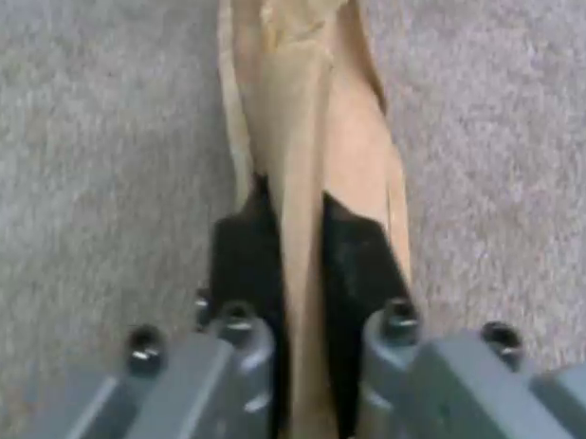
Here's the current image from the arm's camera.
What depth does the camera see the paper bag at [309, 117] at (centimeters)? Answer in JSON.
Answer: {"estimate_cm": 12.6}
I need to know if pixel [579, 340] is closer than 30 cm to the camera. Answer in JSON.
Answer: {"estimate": true}
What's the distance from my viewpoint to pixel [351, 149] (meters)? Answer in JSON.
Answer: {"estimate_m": 0.142}
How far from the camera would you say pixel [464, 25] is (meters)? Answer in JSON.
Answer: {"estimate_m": 0.244}
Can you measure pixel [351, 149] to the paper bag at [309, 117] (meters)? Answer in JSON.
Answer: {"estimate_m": 0.021}
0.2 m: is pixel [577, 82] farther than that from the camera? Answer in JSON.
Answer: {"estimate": true}
